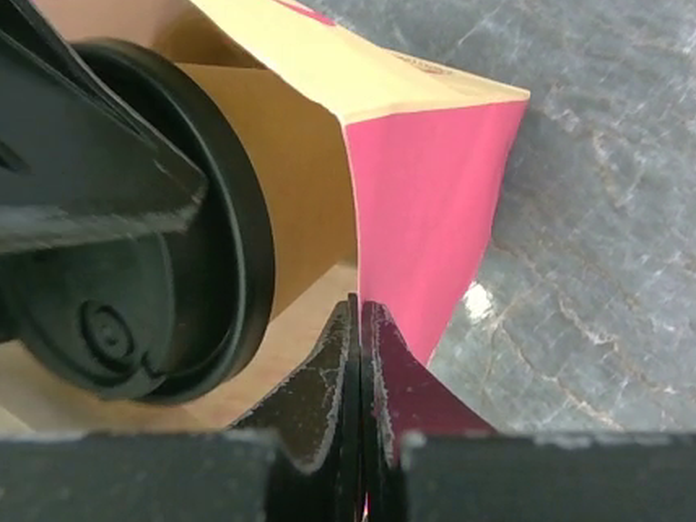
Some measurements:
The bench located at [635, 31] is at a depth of 36.6cm.
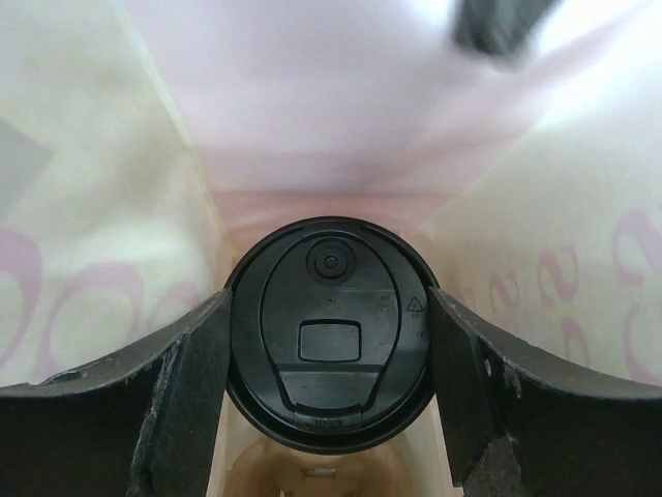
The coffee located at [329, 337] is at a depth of 14.1cm.
